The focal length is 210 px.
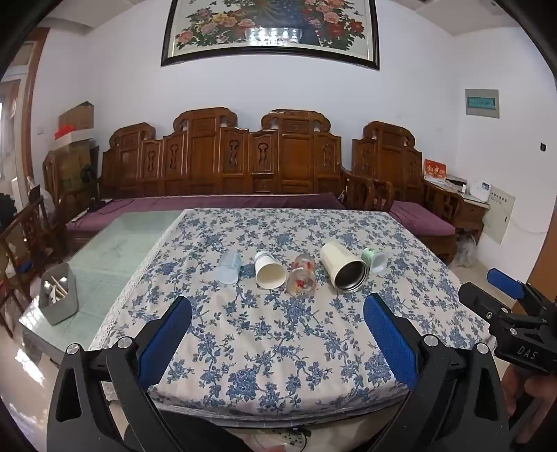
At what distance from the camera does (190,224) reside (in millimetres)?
785

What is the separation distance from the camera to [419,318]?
1.280 feet

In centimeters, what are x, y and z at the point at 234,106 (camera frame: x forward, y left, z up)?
(140.2, 33.8, 99.2)

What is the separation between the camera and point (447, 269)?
1.810 ft

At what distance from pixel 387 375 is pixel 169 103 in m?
2.02

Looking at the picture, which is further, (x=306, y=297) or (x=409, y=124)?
(x=409, y=124)

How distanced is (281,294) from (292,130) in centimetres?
135.7

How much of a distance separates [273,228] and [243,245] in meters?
0.15

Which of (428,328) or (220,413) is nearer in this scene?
(220,413)

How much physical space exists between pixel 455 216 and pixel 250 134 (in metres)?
1.64

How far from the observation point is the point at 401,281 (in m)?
0.51

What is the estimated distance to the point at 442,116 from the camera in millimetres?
1353

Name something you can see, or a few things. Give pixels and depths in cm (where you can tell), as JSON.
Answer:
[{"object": "small green-and-white cup", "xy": [374, 260], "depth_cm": 53.5}, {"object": "translucent blue plastic cup", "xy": [228, 267], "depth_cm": 47.5}, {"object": "grey utensil caddy", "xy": [59, 298]}, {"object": "blue-and-white floral tablecloth", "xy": [278, 347], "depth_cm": 34.7}, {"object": "white paper cup", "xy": [268, 274], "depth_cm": 47.9}, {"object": "framed peony painting", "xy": [272, 27]}]

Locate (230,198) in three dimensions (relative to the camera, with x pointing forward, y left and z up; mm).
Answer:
(1434, 330, 258)

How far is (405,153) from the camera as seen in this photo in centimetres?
150.3

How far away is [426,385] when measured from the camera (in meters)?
0.04

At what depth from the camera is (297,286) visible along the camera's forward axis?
49.7 centimetres

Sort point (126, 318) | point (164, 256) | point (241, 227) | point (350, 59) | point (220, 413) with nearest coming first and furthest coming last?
1. point (220, 413)
2. point (126, 318)
3. point (164, 256)
4. point (241, 227)
5. point (350, 59)
